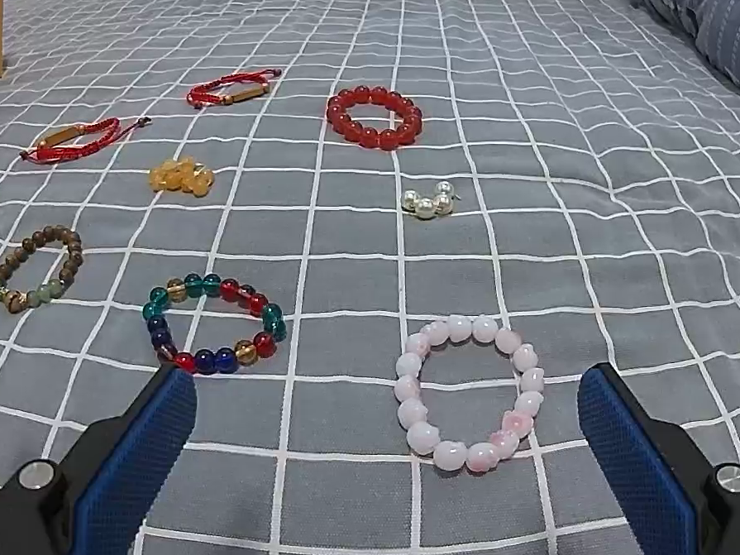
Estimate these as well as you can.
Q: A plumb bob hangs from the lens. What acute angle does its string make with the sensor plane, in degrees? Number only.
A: 46
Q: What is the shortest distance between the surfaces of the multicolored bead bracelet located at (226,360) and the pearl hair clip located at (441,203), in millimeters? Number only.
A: 98
